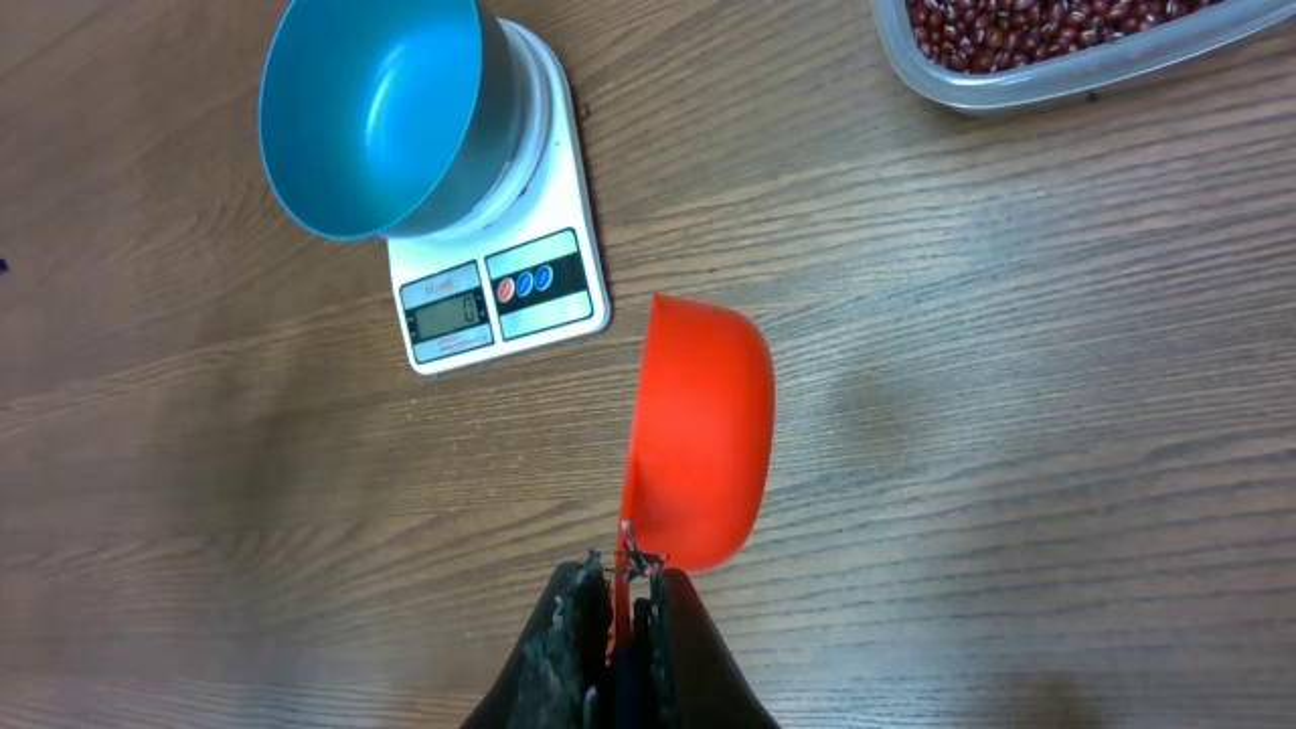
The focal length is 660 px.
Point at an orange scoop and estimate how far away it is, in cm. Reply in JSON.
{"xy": [703, 406], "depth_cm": 12.4}
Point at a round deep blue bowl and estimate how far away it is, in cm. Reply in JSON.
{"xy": [389, 82], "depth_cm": 42.5}
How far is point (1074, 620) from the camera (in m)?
0.294
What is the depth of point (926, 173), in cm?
32.8
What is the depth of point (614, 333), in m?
0.399
